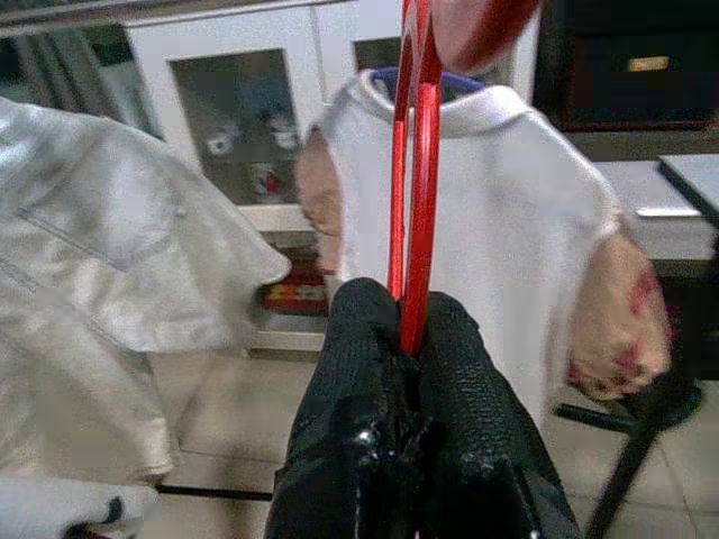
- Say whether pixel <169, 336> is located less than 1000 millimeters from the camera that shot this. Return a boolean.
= true
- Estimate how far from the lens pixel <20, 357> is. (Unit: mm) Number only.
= 522
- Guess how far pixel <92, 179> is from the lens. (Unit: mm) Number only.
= 543
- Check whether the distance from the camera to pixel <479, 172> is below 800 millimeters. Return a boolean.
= true
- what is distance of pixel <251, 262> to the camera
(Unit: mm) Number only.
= 718
